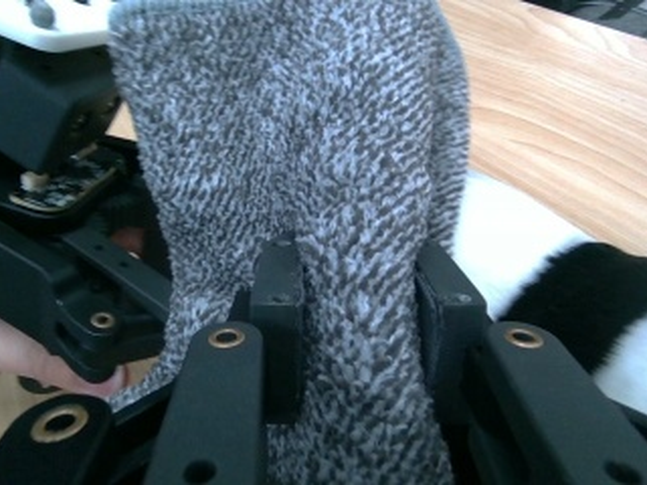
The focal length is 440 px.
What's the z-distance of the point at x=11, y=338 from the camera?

137 millimeters

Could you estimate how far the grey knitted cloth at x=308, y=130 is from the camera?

88 millimeters

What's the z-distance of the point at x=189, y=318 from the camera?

97 millimeters

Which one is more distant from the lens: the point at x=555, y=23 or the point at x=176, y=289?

the point at x=555, y=23

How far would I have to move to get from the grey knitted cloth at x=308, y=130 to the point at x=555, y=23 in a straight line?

368 millimeters

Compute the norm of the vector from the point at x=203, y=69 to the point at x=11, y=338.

110 millimeters

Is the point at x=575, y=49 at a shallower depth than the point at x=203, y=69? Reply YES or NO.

NO

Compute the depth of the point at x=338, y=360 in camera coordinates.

77 millimeters

